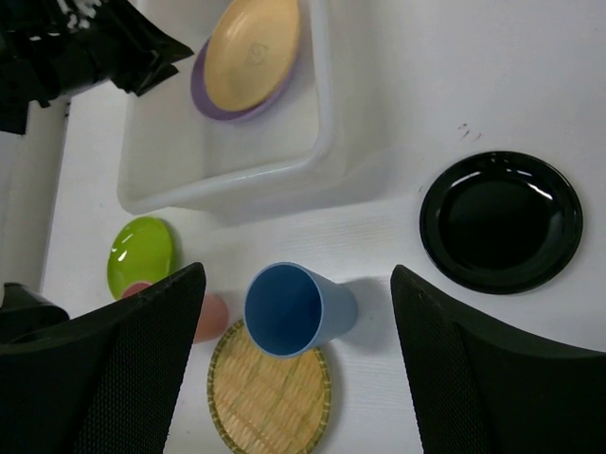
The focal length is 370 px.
The range from the camera to the spot at (247, 305) is 361 millimeters.
The distance from the spot at (62, 178) to the spot at (410, 127) is 731 millimeters.
In camera coordinates, the spot at (13, 252) has a depth of 751 millimeters.
The spot at (148, 249) appears at a camera distance of 610 millimeters.
The depth of the spot at (507, 218) is 380 millimeters.
Looking through the camera, the spot at (62, 178) is about 786 millimeters away.
